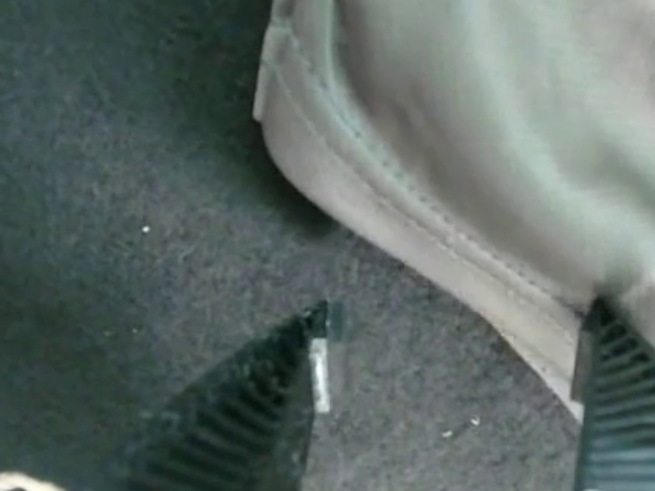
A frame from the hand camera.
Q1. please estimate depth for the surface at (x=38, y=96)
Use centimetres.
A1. 13.1

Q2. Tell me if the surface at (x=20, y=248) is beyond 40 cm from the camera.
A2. No.

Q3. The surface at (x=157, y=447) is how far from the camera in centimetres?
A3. 10.9

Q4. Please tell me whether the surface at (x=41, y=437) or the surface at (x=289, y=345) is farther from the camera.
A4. surface at (x=41, y=437)

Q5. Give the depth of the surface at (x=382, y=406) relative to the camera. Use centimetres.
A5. 15.5

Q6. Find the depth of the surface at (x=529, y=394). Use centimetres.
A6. 15.0

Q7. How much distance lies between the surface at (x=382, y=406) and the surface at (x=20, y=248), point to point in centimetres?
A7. 8.2

